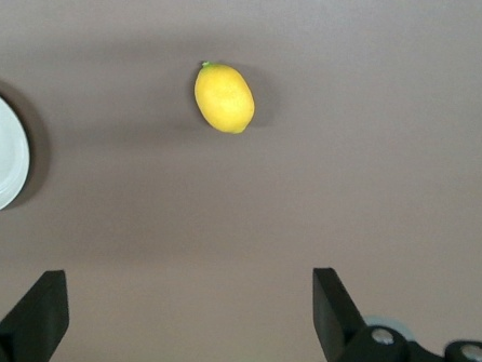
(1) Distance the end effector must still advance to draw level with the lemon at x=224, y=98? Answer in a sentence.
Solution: Looking down the gripper's axis, the fingertips are behind the lemon at x=224, y=98 by 31.2 cm.
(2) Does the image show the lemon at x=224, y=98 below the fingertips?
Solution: No.
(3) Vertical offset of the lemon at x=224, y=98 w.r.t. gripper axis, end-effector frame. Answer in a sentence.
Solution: The gripper's vertical error to the lemon at x=224, y=98, expressed in its own frame, is 5.1 cm up.
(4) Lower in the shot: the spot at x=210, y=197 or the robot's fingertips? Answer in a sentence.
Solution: In the shot, the robot's fingertips appear lower than the spot at x=210, y=197.
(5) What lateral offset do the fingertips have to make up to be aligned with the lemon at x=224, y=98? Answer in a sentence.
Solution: Measured sideways from the fingers, the position of the lemon at x=224, y=98 is 2.0 cm right.
